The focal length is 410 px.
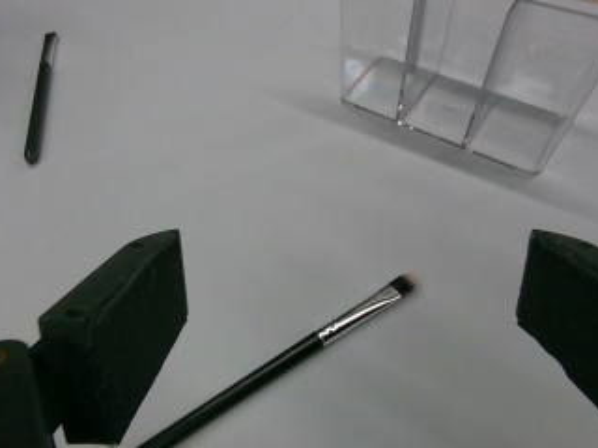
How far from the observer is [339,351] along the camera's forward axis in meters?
0.17

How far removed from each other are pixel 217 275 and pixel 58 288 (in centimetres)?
7.6

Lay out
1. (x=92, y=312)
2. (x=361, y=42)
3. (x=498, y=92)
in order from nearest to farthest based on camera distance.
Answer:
(x=92, y=312), (x=498, y=92), (x=361, y=42)

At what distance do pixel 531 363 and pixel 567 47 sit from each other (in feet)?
0.42

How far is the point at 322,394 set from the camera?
0.16m

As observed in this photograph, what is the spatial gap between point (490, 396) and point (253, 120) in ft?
0.64

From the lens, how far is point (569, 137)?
0.23 meters

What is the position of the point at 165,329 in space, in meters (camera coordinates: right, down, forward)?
(-0.028, 0.022, 0.086)

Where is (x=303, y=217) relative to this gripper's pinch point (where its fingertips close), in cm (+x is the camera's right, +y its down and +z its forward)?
(-1.1, -1.0, 9.7)

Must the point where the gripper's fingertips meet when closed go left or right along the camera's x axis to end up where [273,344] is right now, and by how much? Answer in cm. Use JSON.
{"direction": "left", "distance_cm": 2.4}

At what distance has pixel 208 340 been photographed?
176mm

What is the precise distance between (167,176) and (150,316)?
6.55 inches

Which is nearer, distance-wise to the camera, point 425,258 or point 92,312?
point 92,312

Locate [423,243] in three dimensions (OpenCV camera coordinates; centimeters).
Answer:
(6.0, 1.0, 19.5)

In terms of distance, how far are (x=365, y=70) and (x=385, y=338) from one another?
5.82 inches

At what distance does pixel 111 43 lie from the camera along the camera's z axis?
319 millimetres

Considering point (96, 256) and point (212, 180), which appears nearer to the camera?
point (96, 256)

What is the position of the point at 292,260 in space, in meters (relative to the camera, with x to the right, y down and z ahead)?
(-0.003, 0.017, 0.195)

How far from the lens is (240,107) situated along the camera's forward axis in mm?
264

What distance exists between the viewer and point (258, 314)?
181 mm

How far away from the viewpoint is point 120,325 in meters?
0.07

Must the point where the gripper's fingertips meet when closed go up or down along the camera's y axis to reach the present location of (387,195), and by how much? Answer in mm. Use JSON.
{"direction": "up", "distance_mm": 22}

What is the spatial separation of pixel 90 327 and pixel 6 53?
14.10 inches

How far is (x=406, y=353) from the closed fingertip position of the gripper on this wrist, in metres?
0.08

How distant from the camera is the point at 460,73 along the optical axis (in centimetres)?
19.3

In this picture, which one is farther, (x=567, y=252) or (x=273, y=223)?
(x=273, y=223)

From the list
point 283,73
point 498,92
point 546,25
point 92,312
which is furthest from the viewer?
point 283,73
